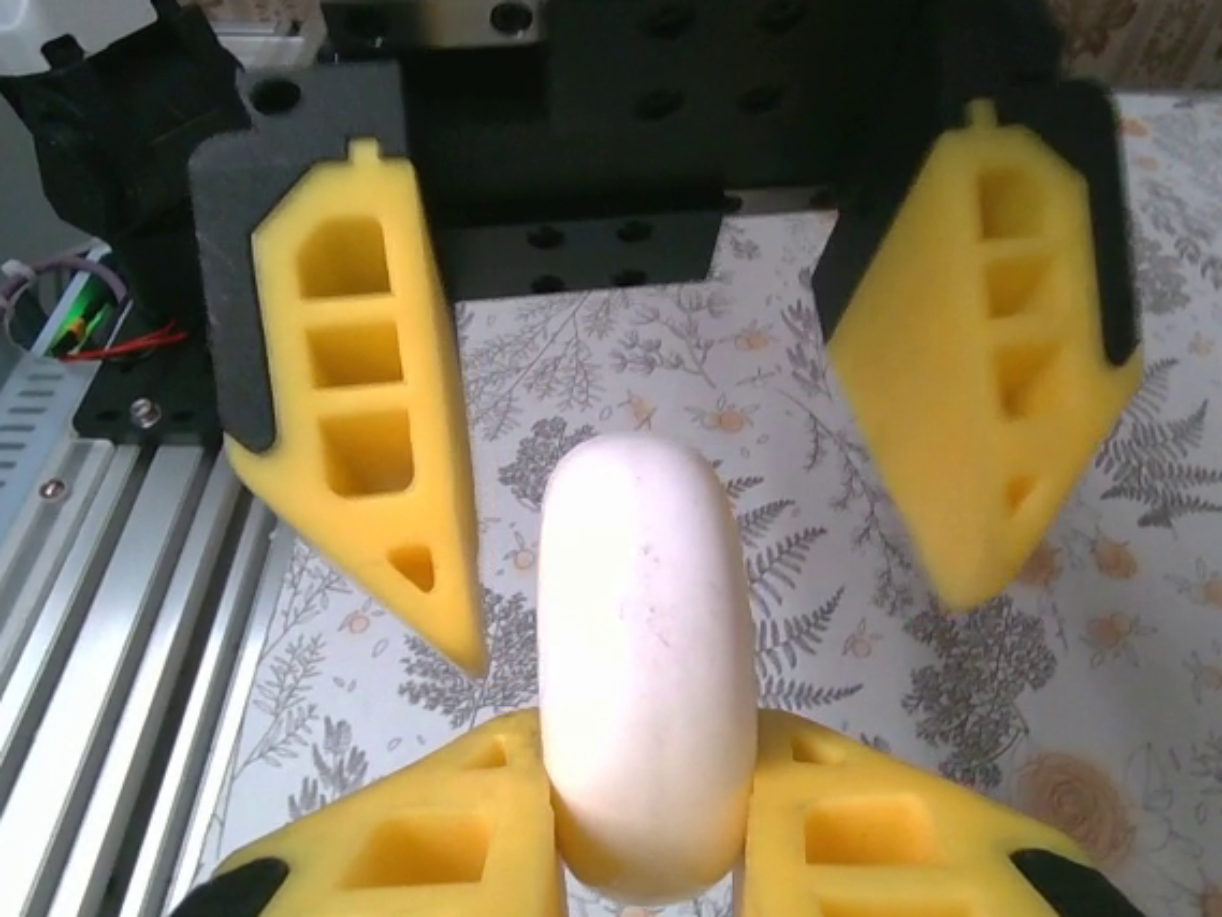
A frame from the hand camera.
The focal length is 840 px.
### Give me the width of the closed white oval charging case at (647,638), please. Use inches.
approximately 0.8 in

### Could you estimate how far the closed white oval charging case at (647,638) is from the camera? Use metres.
approximately 0.073 m

